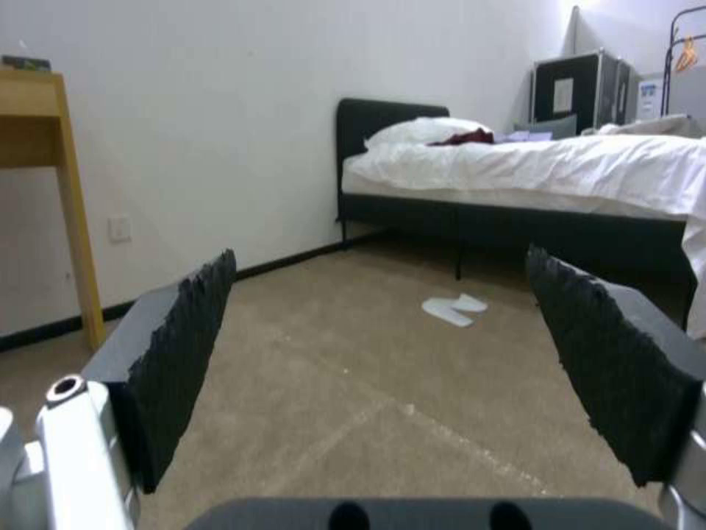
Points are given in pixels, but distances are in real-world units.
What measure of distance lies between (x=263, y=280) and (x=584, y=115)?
4.291 metres

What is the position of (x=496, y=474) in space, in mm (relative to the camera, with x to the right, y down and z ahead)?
(339, 372, 847)

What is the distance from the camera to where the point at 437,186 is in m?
2.031

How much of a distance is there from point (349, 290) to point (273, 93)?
1.051m

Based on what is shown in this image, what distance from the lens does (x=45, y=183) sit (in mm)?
1561

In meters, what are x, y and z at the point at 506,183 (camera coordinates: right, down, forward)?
(0.748, -0.300, 1.757)

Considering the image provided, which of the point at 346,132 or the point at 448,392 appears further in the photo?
the point at 346,132

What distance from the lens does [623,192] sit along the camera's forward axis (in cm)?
141.6

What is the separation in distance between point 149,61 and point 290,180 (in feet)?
3.049

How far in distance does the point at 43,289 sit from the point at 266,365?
1104 mm

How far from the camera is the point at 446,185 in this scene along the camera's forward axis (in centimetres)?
199.0

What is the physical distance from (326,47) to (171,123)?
1.124 metres

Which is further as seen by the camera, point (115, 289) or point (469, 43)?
point (469, 43)

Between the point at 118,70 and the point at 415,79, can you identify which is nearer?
the point at 118,70

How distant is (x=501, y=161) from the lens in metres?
1.778

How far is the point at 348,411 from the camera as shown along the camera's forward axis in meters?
1.077

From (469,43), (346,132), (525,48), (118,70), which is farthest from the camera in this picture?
(525,48)

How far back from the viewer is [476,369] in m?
1.247

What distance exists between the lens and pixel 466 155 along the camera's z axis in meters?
1.913

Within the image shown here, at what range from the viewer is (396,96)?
9.887ft

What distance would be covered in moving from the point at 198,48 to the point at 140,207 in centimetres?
70.1

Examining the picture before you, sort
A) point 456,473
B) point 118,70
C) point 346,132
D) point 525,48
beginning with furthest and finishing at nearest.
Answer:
point 525,48
point 346,132
point 118,70
point 456,473

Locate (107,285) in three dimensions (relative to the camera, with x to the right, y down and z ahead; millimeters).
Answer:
(-1205, 73, 1747)
